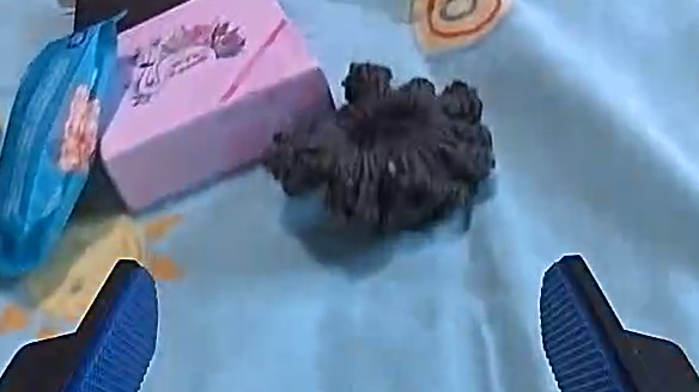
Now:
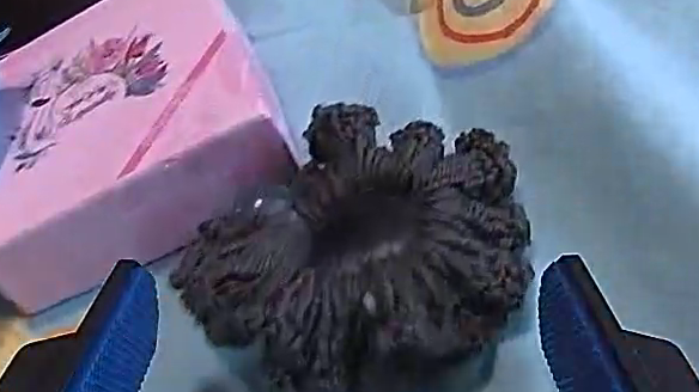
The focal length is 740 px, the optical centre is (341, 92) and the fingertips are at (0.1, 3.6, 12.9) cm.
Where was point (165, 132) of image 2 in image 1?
[249, 77]
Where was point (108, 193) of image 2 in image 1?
[211, 112]
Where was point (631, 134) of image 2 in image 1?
[560, 87]
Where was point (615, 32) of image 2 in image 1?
[553, 30]
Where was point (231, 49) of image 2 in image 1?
[291, 30]
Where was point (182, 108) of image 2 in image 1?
[259, 63]
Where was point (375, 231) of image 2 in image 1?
[393, 133]
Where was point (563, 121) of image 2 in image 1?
[513, 80]
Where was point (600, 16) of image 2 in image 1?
[542, 20]
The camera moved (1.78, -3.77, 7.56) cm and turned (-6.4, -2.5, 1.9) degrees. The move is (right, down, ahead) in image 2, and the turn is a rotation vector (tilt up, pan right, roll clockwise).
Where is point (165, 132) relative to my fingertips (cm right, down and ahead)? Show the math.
In image 1: (249, 77)
Lens distortion: small
Without the rotation = (249, 77) rotated by (6.4, 2.5, -1.9) degrees = (279, -3)
Parallax in y = -3 - 132 = -135 px
Pixels from centre = -3 - 92 = -95 px
Depth = (focal length * move down - pixels from centre * move ahead) / parallax = (740 * (-3.77) - (-95) * 7.56) / (-135) = (-2789.8 - (-718.2)) / (-135) = -2071.6 / (-135) = 15.3 cm
Right of the camera = (x - centre x) * depth / focal length = (165 - 341) * 15.3 / 740 = -3.6 cm
Down from the camera = (y - centre y) * depth / focal length = (132 - 92) * 15.3 / 740 = 0.8 cm
From the fingertips = (right, down, depth) - fingertips = (-3.6, 0.8, 15.3) - (0.1, 3.6, 12.9) = (-3.7, -2.8, 2.4) cm
Would closing now pinch that exact spot? no
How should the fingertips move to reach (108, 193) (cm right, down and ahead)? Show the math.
In image 1: (211, 112)
Lens distortion: small
Without the rotation = (211, 112) rotated by (6.4, 2.5, -1.9) degrees = (243, 33)
Parallax in y = 33 - 193 = -160 px
Pixels from centre = 33 - 92 = -59 px
Depth = (focal length * move down - pixels from centre * move ahead) / parallax = (740 * (-3.77) - (-59) * 7.56) / (-160) = (-2789.8 - (-446.04)) / (-160) = -2343.76 / (-160) = 14.6 cm
Right of the camera ≈ -4.8 cm
Down from the camera ≈ 2.1 cm
From the fingertips = (right, down, depth) - fingertips = (-4.8, 2.1, 14.6) - (0.1, 3.6, 12.9) = (-4.9, -1.5, 1.7) cm
Would closing now pinch that exact spot? no
